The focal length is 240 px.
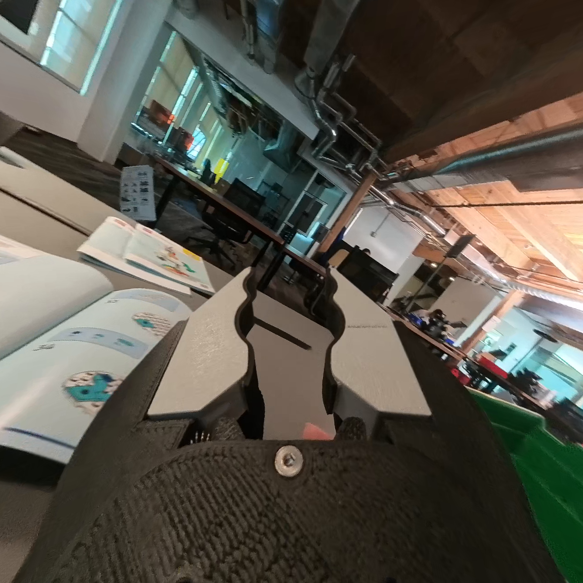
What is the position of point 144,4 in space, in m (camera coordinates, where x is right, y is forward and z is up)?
(-2.181, 3.626, 4.252)

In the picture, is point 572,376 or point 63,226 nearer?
point 63,226

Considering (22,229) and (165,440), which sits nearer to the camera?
(165,440)

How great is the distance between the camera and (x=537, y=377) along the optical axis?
319.0 cm

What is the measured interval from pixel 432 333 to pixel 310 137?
3891 mm

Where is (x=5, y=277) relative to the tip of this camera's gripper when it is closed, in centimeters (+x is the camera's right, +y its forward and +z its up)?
(-20.6, 2.3, -0.4)

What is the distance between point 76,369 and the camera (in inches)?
5.39

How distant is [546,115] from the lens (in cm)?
254.2

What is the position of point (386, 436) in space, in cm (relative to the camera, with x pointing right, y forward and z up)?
(2.4, 6.1, -3.6)

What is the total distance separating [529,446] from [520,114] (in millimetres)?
3321

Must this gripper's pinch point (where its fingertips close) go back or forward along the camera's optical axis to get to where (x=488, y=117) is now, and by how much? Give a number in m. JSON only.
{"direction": "forward", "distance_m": 2.373}

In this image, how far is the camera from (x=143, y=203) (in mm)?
2027

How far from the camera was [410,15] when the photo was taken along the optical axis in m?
2.607

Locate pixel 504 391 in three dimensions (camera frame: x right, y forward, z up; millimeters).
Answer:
(2913, 3350, -1370)

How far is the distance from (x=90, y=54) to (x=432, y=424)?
568.8cm

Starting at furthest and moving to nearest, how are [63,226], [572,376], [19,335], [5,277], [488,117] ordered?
[572,376] > [488,117] > [63,226] > [5,277] > [19,335]

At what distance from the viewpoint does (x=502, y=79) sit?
2.409 metres

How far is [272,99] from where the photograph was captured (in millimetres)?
4244

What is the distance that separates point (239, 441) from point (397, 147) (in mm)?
5082

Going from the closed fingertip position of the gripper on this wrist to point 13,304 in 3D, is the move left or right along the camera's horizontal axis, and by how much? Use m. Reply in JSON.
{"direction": "left", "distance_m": 0.184}

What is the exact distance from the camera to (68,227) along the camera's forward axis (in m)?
0.306

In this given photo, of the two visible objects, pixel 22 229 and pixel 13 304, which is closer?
pixel 13 304

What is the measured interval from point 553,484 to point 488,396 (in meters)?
0.095

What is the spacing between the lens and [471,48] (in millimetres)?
2306

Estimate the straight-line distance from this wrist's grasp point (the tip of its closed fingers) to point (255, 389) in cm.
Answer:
14.6

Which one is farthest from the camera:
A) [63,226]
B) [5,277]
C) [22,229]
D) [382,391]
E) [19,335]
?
[63,226]

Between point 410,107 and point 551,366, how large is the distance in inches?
223.33
